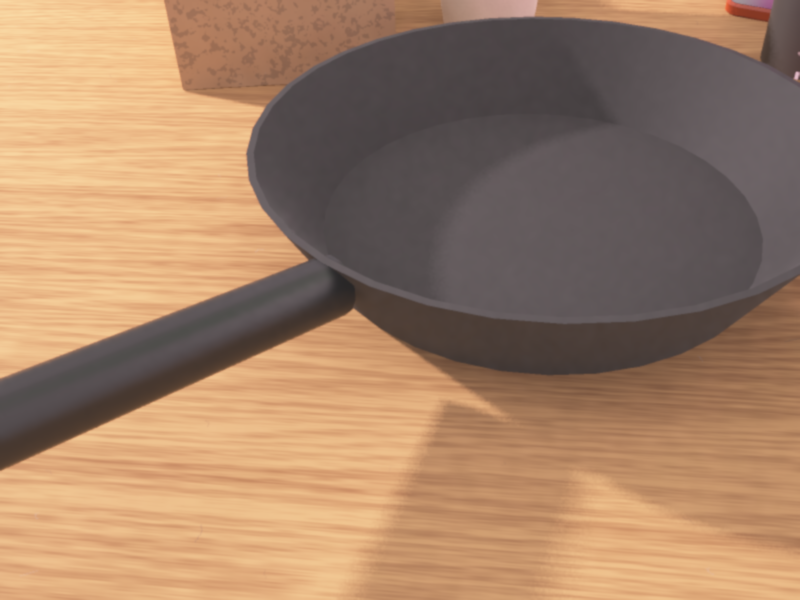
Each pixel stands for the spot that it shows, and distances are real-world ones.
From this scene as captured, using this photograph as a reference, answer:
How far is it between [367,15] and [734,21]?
239 millimetres

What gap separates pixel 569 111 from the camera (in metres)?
0.440

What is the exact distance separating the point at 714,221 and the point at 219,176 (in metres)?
0.228

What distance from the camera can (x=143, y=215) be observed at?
0.391 metres

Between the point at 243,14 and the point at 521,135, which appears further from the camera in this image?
the point at 243,14

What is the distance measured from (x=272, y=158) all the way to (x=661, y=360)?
0.570 ft

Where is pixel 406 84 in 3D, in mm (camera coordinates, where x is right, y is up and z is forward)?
(3, 108, 430)

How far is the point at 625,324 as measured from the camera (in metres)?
0.257

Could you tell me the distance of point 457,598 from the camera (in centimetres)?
23.6

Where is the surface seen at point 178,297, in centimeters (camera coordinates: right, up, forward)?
(-8.9, 0.1, 34.4)

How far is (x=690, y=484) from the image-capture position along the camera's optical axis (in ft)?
0.863

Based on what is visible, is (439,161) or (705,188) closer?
(705,188)

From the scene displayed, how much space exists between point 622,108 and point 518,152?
0.062m

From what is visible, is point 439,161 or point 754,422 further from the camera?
point 439,161

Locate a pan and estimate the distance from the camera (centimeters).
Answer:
(484,213), 37.5 centimeters

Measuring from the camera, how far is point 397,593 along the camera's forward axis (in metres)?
0.238

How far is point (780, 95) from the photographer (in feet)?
1.229

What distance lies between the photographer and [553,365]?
0.292m
